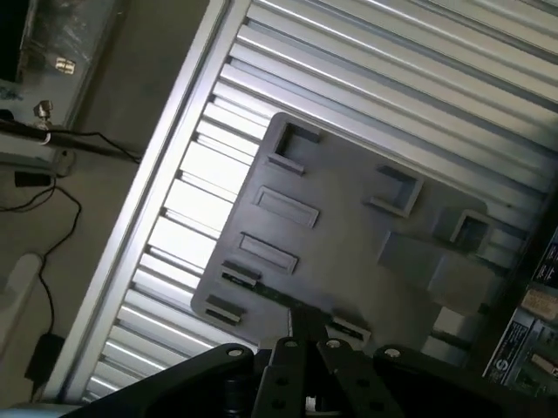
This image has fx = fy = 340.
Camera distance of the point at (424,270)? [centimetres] 19.9 centimetres
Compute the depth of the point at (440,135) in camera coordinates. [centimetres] 32.0 centimetres
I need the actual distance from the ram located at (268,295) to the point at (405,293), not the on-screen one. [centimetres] 12.7 centimetres
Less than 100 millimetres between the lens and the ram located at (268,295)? No
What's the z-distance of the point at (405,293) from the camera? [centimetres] 31.8 centimetres
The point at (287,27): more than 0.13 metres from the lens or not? Yes
